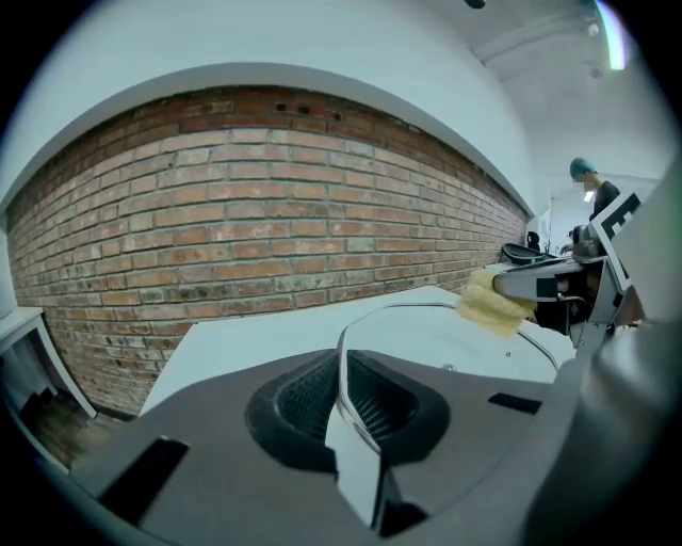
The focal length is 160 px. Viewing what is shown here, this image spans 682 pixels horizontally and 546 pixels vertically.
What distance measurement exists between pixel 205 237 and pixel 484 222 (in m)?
1.535

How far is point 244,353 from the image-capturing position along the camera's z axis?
246mm

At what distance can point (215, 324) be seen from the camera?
1.037ft

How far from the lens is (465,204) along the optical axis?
77.9 cm

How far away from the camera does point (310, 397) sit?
0.229 ft

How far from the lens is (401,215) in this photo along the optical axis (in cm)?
61.1

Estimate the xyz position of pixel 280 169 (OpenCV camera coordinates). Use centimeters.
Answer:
(-18.5, -30.3, 41.4)

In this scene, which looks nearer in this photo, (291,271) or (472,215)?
(291,271)

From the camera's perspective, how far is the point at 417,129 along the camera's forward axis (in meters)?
0.557

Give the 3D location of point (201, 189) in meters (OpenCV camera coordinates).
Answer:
(-0.398, -0.231, 0.338)

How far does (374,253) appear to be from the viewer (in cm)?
59.7

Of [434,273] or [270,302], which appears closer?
[270,302]

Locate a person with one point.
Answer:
(591, 188)

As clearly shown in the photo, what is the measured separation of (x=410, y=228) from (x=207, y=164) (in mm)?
756

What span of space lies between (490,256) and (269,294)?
158.1 centimetres

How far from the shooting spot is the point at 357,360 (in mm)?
92

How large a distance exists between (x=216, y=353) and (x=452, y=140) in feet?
3.650

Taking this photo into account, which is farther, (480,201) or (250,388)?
(480,201)
